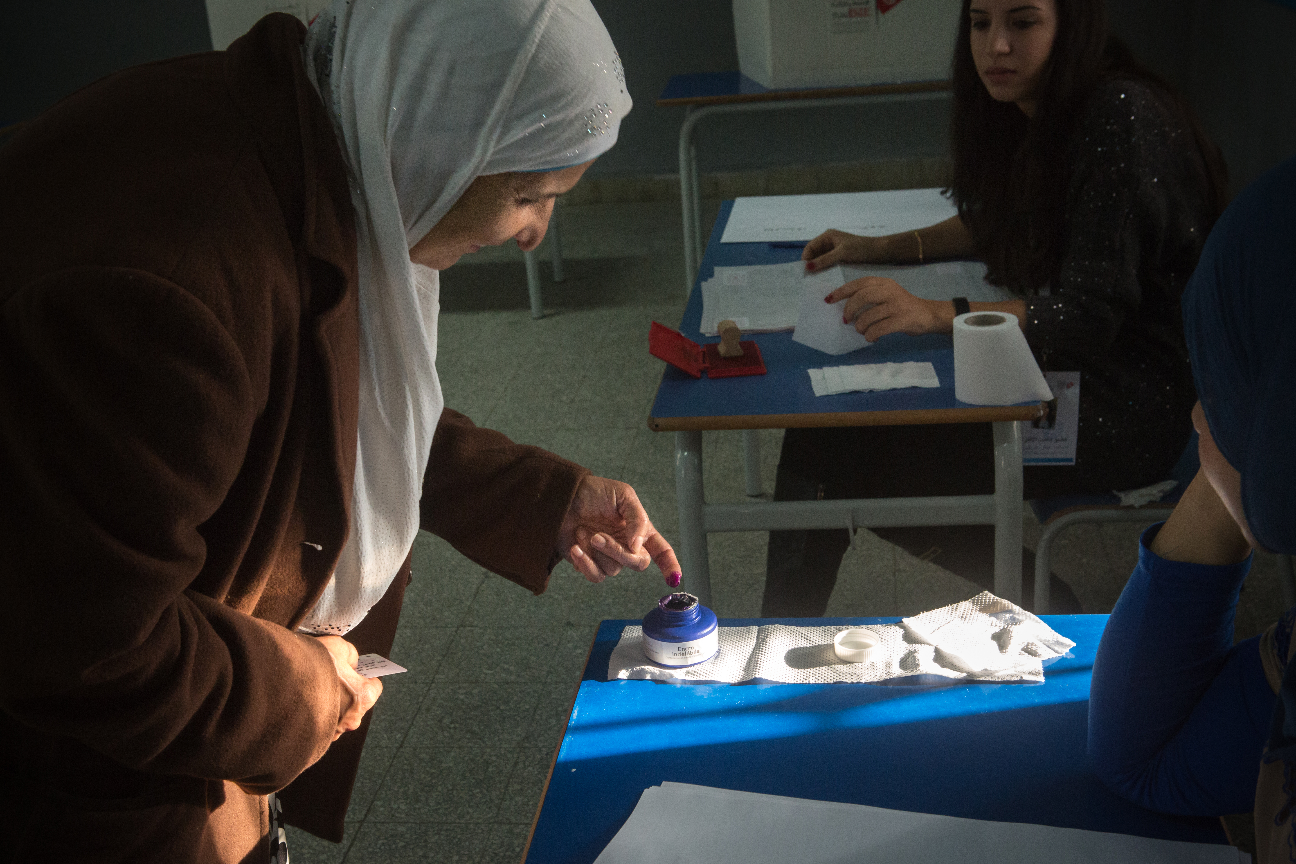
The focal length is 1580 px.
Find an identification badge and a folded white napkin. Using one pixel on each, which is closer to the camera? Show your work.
Identification badge: pixel (1055, 424), depth ≈ 215.8 cm
Folded white napkin: pixel (900, 649), depth ≈ 160.3 cm
Compare the depths: 160.3 < 215.8
Answer: folded white napkin
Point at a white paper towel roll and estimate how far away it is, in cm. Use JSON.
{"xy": [994, 362], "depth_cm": 198.1}
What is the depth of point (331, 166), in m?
1.398
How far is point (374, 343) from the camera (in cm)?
148.0
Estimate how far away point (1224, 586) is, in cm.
144.2
